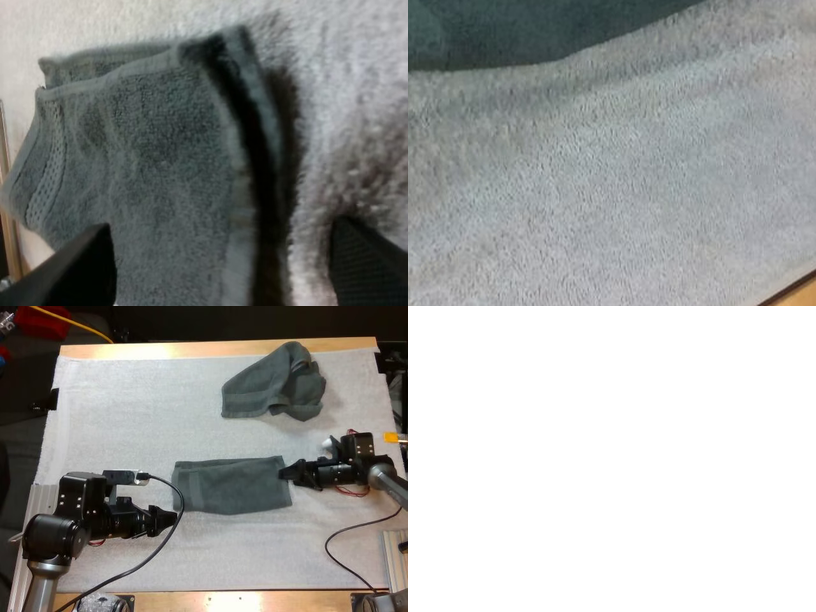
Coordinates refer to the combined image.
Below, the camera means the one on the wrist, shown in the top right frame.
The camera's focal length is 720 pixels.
Operator: How much distance separates the camera from pixel (772, 261) in cm? Don't use digits.
Robot: forty-five centimetres
Operator: Pixel (647, 141) is less than 20 centimetres from camera, true?
Robot: no
Operator: Report the depth value at pixel (505, 195). Use cm. Don't use digits.
Robot: thirty-four centimetres
Operator: Which is nearest the camera out of pixel (459, 91) and pixel (674, 143)?
Robot: pixel (459, 91)
Operator: Checking: how far is pixel (502, 305) from my camera right now in cm? Don't use digits.
Robot: thirty-four centimetres
